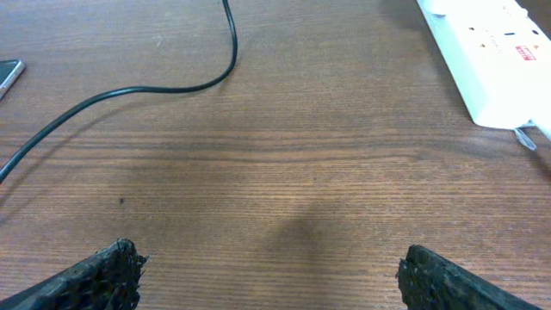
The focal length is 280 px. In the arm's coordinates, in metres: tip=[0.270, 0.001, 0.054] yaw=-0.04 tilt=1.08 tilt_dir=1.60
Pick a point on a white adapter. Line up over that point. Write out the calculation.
White adapter: pixel (494, 44)
Spot straight below the gripper: (286, 294)
Error right in the picture ≈ 0.156 m
Error up in the picture ≈ 0.157 m
Picture right, in the arm's axes = (cos(yaw), sin(yaw)) = (cos(-0.04), sin(-0.04)) = (0.999, -0.040)
Picture up, in the arm's axes = (-sin(yaw), cos(yaw)) = (0.040, 0.999)
Move = error right * picture right + error up * picture up = 0.156 * (0.999, -0.040) + 0.157 * (0.040, 0.999) = (0.162, 0.151) m
Target = tip + move = (0.270, 0.001) + (0.162, 0.151) = (0.432, 0.152) m
Distance to move = sqrt(0.162^2 + 0.151^2) = 0.221 m
Already lined up (within 0.02 m)? 0.221 >= 0.02, so no
